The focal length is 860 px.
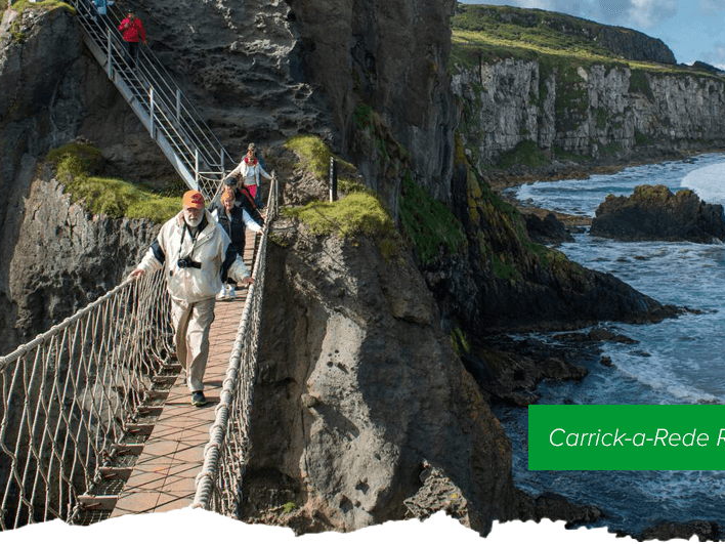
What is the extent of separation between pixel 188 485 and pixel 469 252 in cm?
2047

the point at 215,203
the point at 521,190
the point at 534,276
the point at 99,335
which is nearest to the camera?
the point at 215,203

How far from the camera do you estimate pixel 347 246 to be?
11.6m

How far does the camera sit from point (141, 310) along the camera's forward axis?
9.43 m

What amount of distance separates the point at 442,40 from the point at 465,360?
9.11 m

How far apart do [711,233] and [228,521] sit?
145 feet

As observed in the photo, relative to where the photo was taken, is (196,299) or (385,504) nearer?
(196,299)

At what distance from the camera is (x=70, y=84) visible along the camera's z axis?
14611 millimetres

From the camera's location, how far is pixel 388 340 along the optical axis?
1174 cm

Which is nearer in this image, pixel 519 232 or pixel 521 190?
pixel 519 232

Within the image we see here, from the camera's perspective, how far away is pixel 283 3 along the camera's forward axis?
15880 millimetres

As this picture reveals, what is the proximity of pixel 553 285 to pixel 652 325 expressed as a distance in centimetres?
338

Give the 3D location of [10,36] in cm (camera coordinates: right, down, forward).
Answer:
(-559, -375, 1386)

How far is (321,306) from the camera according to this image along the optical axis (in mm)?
11753

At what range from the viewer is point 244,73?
1592 centimetres

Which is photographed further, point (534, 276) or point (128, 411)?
point (534, 276)

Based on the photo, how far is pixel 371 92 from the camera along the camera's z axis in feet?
65.3

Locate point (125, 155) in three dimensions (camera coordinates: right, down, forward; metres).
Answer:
(-4.01, -1.98, 14.69)

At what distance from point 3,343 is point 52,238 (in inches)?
73.4

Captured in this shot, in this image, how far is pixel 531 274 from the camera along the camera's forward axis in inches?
1106

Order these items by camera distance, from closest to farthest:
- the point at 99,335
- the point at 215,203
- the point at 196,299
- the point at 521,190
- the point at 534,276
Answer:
the point at 196,299
the point at 215,203
the point at 99,335
the point at 534,276
the point at 521,190

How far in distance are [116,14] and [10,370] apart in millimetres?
6617

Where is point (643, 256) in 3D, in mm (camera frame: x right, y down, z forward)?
(12912, -707, 39236)
